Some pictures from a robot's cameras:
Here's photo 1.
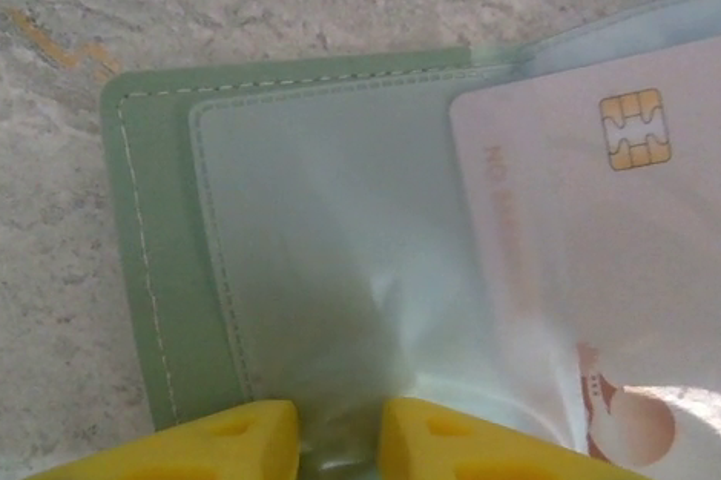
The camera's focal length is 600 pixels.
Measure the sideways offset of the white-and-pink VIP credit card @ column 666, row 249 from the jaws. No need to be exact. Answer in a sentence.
I need to move sideways to line up with the white-and-pink VIP credit card @ column 666, row 249, and the move is 52 millimetres right.

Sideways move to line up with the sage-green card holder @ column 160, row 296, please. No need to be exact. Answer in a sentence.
Lining my fingers up with the sage-green card holder @ column 160, row 296 takes a sideways move of 27 millimetres left.

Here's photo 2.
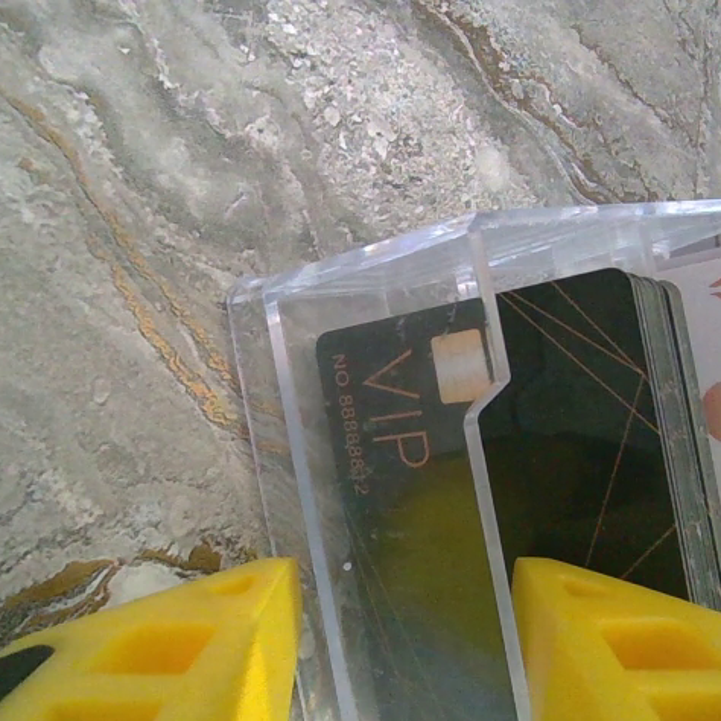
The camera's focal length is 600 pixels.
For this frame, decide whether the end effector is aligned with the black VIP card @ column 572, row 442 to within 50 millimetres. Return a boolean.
true

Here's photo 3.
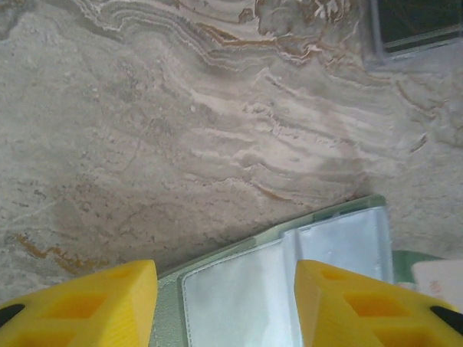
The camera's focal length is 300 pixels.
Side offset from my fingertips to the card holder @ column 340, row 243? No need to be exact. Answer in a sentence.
With respect to the gripper tips, the lateral displacement of the card holder @ column 340, row 243 is 67 millimetres right.

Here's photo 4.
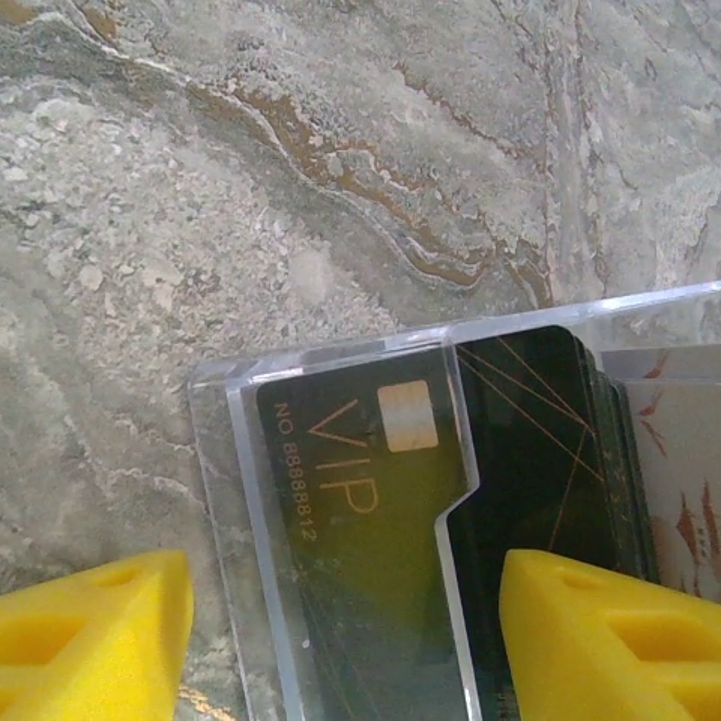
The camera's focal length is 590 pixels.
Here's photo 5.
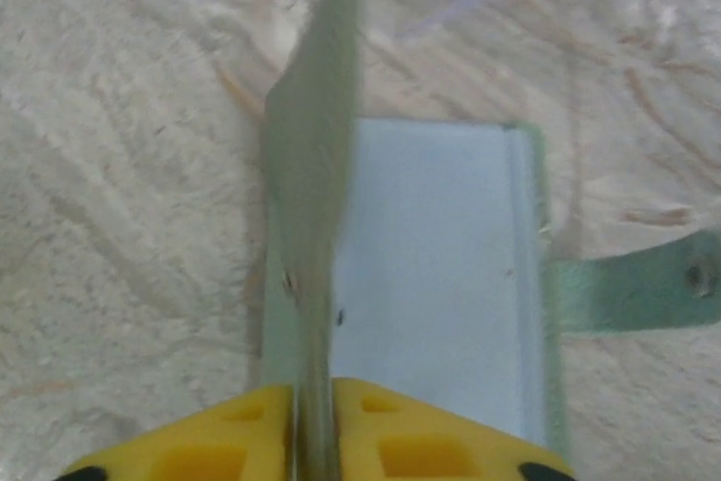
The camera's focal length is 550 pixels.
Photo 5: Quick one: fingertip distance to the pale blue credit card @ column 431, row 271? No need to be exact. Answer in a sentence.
Measured at the fingertips, my distance to the pale blue credit card @ column 431, row 271 is 75 millimetres.

